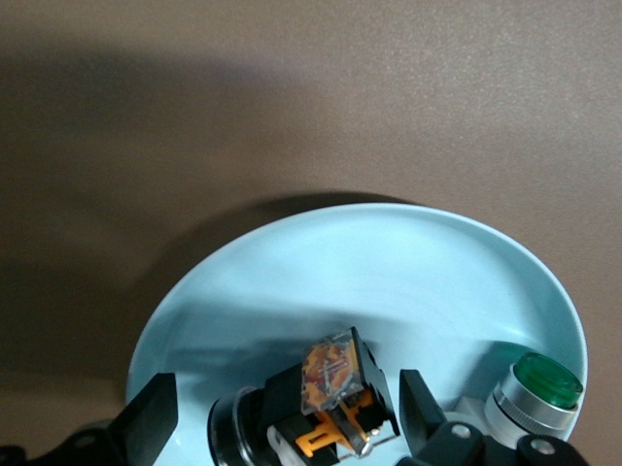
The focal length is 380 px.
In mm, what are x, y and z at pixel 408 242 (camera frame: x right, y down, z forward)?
(35, 2, 141)

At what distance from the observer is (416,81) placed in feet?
0.409

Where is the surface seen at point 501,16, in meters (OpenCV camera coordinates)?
(0.060, -0.070, 0.119)

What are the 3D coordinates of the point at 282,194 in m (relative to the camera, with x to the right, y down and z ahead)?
(-0.012, -0.015, 0.137)

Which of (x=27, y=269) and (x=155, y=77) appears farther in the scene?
(x=27, y=269)

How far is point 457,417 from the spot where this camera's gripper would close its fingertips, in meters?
0.078

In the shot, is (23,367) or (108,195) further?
(23,367)

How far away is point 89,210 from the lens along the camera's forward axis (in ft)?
0.443

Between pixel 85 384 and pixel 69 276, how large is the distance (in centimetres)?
5.3

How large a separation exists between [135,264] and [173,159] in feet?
0.145

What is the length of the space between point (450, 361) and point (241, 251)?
0.104m

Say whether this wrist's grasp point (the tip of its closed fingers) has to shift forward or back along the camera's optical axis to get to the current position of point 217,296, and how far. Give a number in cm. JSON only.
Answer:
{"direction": "back", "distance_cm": 2.0}

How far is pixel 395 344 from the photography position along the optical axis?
0.160m

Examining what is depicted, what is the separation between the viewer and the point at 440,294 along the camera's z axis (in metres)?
0.152

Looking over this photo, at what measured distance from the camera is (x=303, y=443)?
12.8cm

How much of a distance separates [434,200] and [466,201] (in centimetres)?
1.2

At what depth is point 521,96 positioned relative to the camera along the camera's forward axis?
12.8cm

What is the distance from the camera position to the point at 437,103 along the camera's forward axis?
12.8 cm

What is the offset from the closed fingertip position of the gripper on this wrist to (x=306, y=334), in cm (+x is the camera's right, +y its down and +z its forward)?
(0.7, -2.2, -0.8)

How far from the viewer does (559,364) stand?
0.507 feet

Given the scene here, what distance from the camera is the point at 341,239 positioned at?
0.459 ft

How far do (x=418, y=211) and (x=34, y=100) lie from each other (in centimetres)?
13.0

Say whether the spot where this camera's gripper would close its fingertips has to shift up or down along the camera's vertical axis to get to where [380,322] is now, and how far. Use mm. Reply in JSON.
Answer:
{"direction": "up", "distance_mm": 27}

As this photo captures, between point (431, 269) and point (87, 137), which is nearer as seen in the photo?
point (87, 137)

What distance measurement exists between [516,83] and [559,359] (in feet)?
0.373
